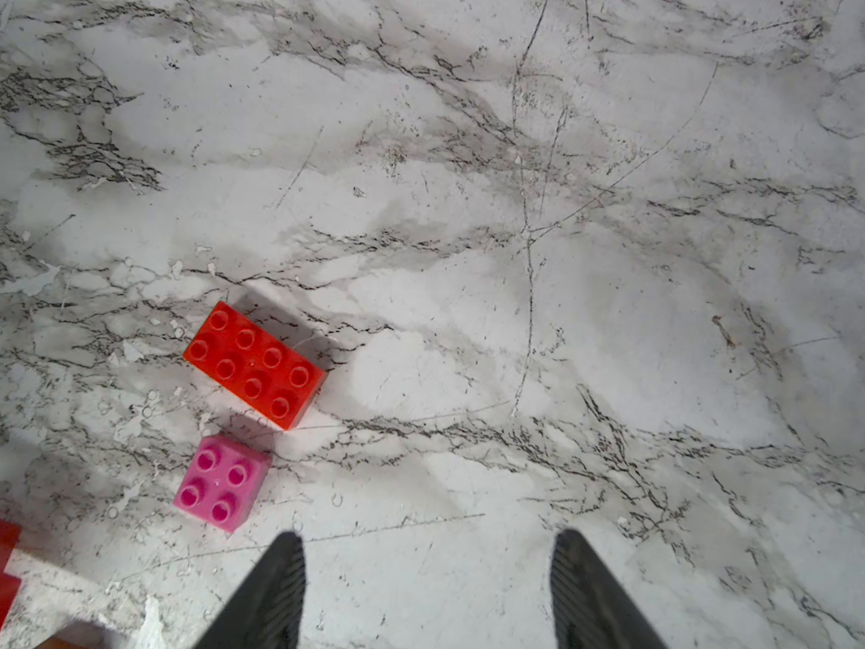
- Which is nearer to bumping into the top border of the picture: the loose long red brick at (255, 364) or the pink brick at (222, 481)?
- the loose long red brick
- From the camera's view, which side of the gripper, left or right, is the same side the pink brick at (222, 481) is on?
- left
